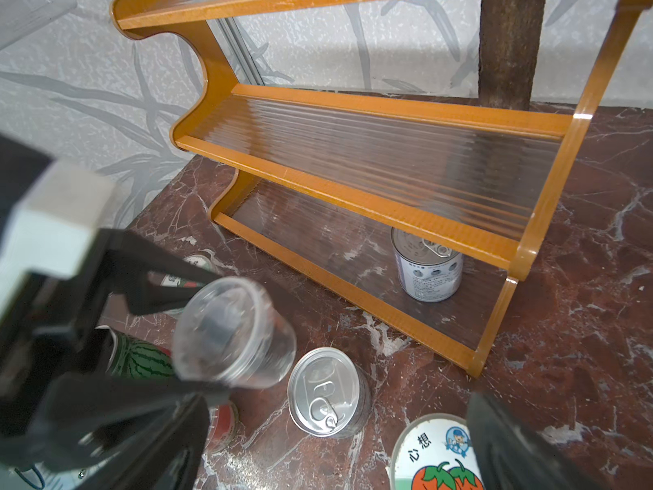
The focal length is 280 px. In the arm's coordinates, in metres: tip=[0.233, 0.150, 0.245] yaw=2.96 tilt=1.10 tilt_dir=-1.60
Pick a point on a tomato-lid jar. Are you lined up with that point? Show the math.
Tomato-lid jar: pixel (432, 458)
Where the gripper would land if it went straight down: (396, 433)
Offset right in the image: about 0.024 m
Offset up in the image: about -0.014 m
Image right, in the arm's axes = (cos(yaw), sin(yaw)) = (cos(2.96), sin(2.96)) = (-0.984, 0.181)
Image up, in the arm's axes = (-sin(yaw), cos(yaw)) = (-0.181, -0.984)
Move = offset right * image right + offset up * image up = 0.024 * (-0.984, 0.181) + (-0.014) * (-0.181, -0.984) = (-0.021, 0.018) m
Target = tip + move = (0.233, 0.150) + (-0.021, 0.018) = (0.212, 0.168) m
Length of the move = sqrt((-0.021)^2 + 0.018^2) = 0.028 m
Lined up (within 0.02 m)? 0.028 >= 0.02, so no
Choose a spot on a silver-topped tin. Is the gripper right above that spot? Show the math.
Silver-topped tin: pixel (327, 392)
Where the gripper would land if it went straight down: (396, 433)
Offset right in the image: about -0.067 m
Offset up in the image: about 0.034 m
Image right, in the arm's axes = (cos(yaw), sin(yaw)) = (cos(2.96), sin(2.96)) = (-0.984, 0.181)
Image up, in the arm's axes = (-sin(yaw), cos(yaw)) = (-0.181, -0.984)
Move = offset right * image right + offset up * image up = -0.067 * (-0.984, 0.181) + 0.034 * (-0.181, -0.984) = (0.060, -0.046) m
Target = tip + move = (0.233, 0.150) + (0.060, -0.046) = (0.293, 0.104) m
Length of the move = sqrt(0.060^2 + (-0.046)^2) = 0.076 m
Lined up (within 0.02 m)? 0.076 >= 0.02, so no
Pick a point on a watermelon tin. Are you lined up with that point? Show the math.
Watermelon tin: pixel (141, 360)
Where the gripper would land if it went straight down: (396, 433)
Offset right in the image: about -0.294 m
Offset up in the image: about 0.073 m
Image right, in the arm's axes = (cos(yaw), sin(yaw)) = (cos(2.96), sin(2.96)) = (-0.984, 0.181)
Image up, in the arm's axes = (-sin(yaw), cos(yaw)) = (-0.181, -0.984)
Move = offset right * image right + offset up * image up = -0.294 * (-0.984, 0.181) + 0.073 * (-0.181, -0.984) = (0.276, -0.125) m
Target = tip + move = (0.233, 0.150) + (0.276, -0.125) = (0.509, 0.025) m
Length of the move = sqrt(0.276^2 + (-0.125)^2) = 0.303 m
Lined up (within 0.02 m)? 0.303 >= 0.02, so no
